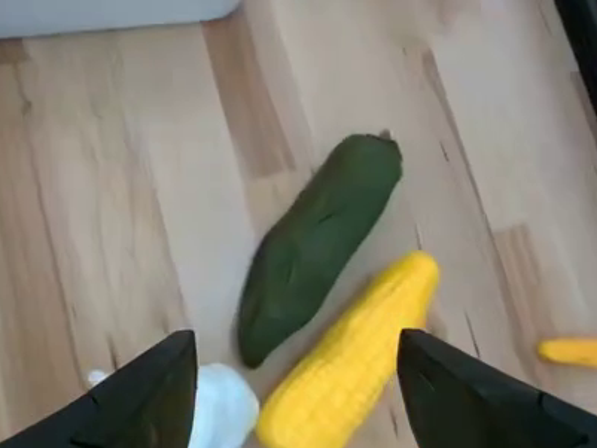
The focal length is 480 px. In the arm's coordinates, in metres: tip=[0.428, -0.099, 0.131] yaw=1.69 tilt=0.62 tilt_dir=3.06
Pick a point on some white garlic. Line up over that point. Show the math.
White garlic: pixel (215, 424)
Going straight down, the gripper lands at: (244, 372)
Error right in the image ≈ -0.013 m
Error up in the image ≈ -0.021 m
Image right, in the arm's axes = (cos(yaw), sin(yaw)) = (cos(1.69), sin(1.69)) = (-0.119, 0.993)
Image up, in the arm's axes = (-sin(yaw), cos(yaw)) = (-0.993, -0.119)
Move = error right * image right + error up * image up = -0.013 * (-0.119, 0.993) + (-0.021) * (-0.993, -0.119) = (0.022, -0.010) m
Goal = tip + move = (0.428, -0.099) + (0.022, -0.010) = (0.450, -0.109) m
Length of the move = sqrt(0.022^2 + (-0.010)^2) = 0.024 m
Lined up to begin with (within 0.02 m)? 0.024 >= 0.02, so no
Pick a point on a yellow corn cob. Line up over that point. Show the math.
Yellow corn cob: pixel (350, 365)
Going straight down, the gripper lands at: (244, 372)
Error right in the image ≈ 0.047 m
Error up in the image ≈ 0.002 m
Image right, in the arm's axes = (cos(yaw), sin(yaw)) = (cos(1.69), sin(1.69)) = (-0.119, 0.993)
Image up, in the arm's axes = (-sin(yaw), cos(yaw)) = (-0.993, -0.119)
Move = error right * image right + error up * image up = 0.047 * (-0.119, 0.993) + 0.002 * (-0.993, -0.119) = (-0.008, 0.046) m
Goal = tip + move = (0.428, -0.099) + (-0.008, 0.046) = (0.420, -0.053) m
Length of the move = sqrt((-0.008)^2 + 0.046^2) = 0.047 m
Lined up to begin with (within 0.02 m)? 0.047 >= 0.02, so no
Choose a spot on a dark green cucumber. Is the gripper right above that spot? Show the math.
Dark green cucumber: pixel (320, 246)
Going straight down, the gripper lands at: (244, 372)
Error right in the image ≈ 0.034 m
Error up in the image ≈ 0.056 m
Image right, in the arm's axes = (cos(yaw), sin(yaw)) = (cos(1.69), sin(1.69)) = (-0.119, 0.993)
Image up, in the arm's axes = (-sin(yaw), cos(yaw)) = (-0.993, -0.119)
Move = error right * image right + error up * image up = 0.034 * (-0.119, 0.993) + 0.056 * (-0.993, -0.119) = (-0.060, 0.027) m
Goal = tip + move = (0.428, -0.099) + (-0.060, 0.027) = (0.368, -0.072) m
Length of the move = sqrt((-0.060)^2 + 0.027^2) = 0.066 m
Lined up (within 0.02 m)? 0.066 >= 0.02, so no
